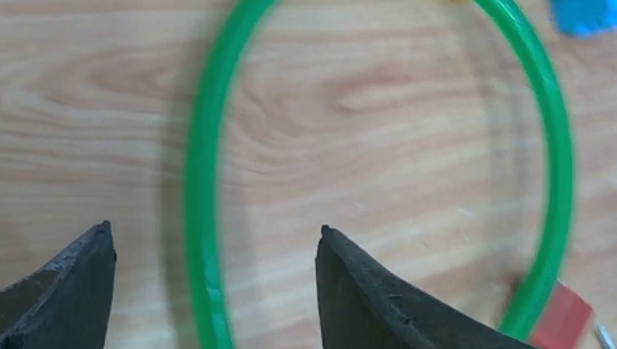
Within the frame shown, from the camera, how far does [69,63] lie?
19.0 centimetres

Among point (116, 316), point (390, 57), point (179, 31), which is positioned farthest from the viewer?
point (390, 57)

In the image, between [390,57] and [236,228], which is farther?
[390,57]

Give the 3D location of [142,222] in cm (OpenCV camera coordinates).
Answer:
(-5.9, 1.7, 19.8)

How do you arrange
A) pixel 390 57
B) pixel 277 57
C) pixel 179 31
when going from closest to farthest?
1. pixel 179 31
2. pixel 277 57
3. pixel 390 57

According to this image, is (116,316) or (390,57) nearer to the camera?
(116,316)

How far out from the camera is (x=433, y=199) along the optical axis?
278 millimetres

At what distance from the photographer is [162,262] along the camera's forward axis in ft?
0.66

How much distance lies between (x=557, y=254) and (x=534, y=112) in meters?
0.08

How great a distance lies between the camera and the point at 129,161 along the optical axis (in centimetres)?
19.8

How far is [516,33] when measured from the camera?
280 millimetres

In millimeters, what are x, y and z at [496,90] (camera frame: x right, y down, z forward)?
(96, -43, 314)

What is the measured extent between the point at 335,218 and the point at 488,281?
95mm

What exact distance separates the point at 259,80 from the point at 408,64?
82mm

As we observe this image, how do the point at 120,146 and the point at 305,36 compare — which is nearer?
the point at 120,146

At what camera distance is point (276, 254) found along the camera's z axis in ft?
0.75

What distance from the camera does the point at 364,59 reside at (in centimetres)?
26.5

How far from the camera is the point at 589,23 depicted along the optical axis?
0.34m

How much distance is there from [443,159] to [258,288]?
0.12 metres

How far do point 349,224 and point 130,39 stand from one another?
11.8 centimetres

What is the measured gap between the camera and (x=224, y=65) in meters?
0.21

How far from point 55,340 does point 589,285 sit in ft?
1.04

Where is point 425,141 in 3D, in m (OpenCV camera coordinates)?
(0.053, -0.016, 0.280)
